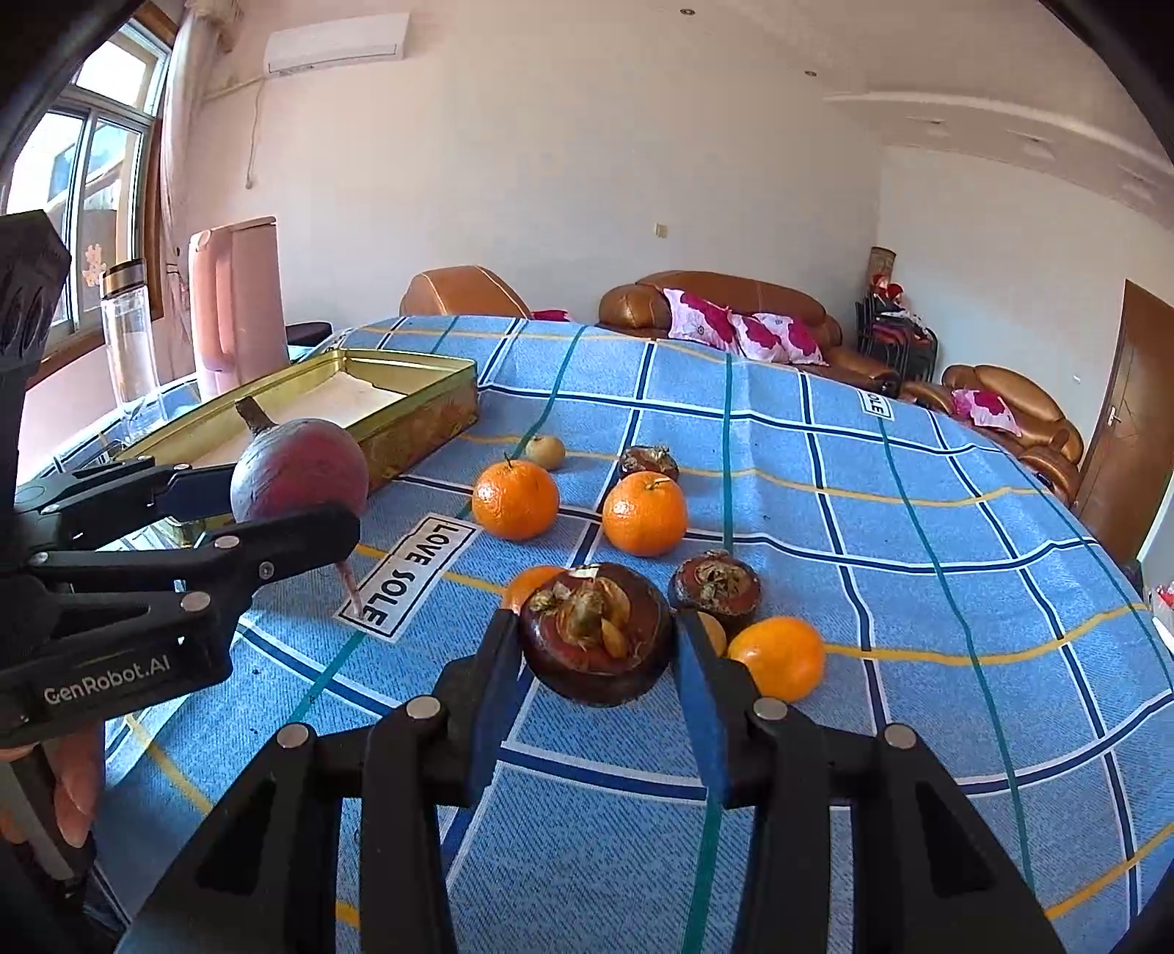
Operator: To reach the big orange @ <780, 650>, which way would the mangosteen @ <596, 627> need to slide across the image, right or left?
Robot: right
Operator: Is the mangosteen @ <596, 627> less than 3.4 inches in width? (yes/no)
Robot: yes
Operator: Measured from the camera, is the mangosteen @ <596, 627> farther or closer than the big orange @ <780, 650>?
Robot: closer
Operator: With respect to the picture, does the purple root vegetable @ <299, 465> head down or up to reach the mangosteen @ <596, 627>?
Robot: down
